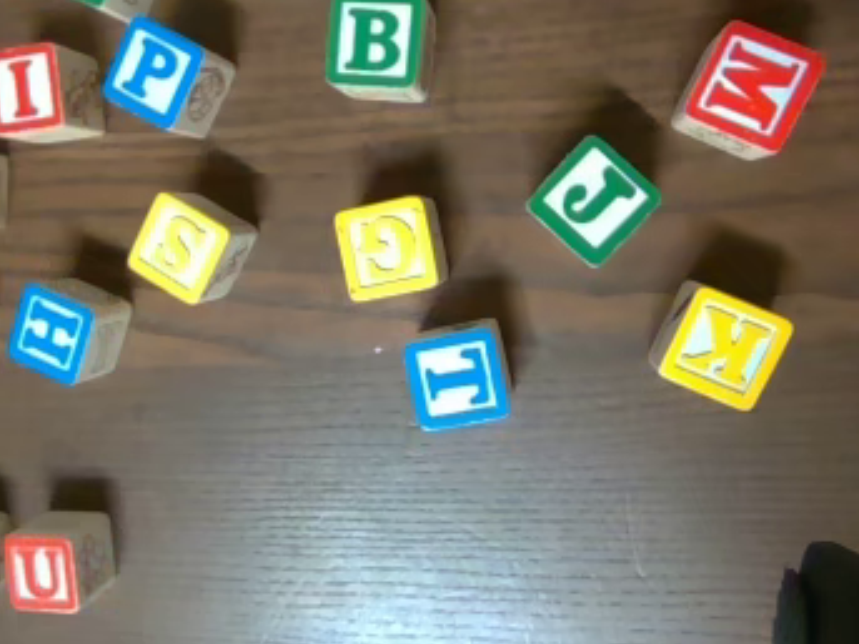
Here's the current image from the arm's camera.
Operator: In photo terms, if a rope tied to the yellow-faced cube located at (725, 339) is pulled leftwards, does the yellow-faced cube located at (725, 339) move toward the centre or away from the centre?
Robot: toward the centre
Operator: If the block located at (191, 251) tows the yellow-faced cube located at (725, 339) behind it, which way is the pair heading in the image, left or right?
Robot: left
